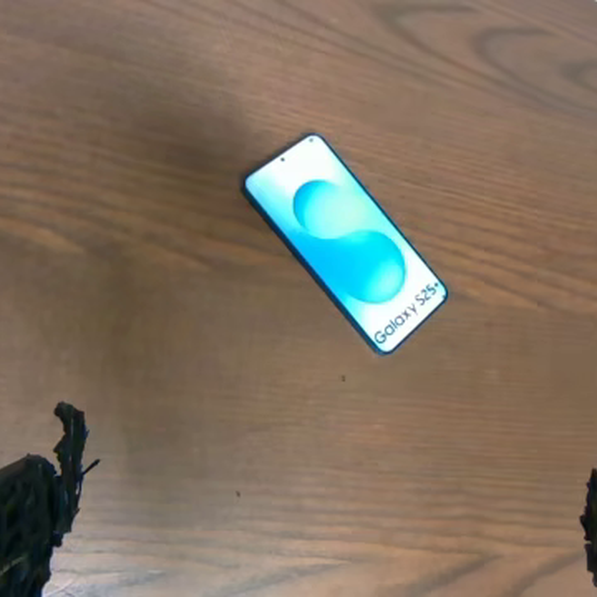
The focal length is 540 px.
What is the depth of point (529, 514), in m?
0.382
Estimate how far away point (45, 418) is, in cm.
29.7
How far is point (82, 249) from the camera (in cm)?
32.7
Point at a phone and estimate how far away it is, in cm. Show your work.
Location: (309, 196)
Opposite edges: (276, 157), (417, 326)
Apparent size = sqrt((417 - 276)^2 + (326 - 157)^2) = 220 px
True size: about 15.6 cm
Distance from the camera = focal length * true size / apparent size = 540 * 15.6 / 220 = 38.3 cm
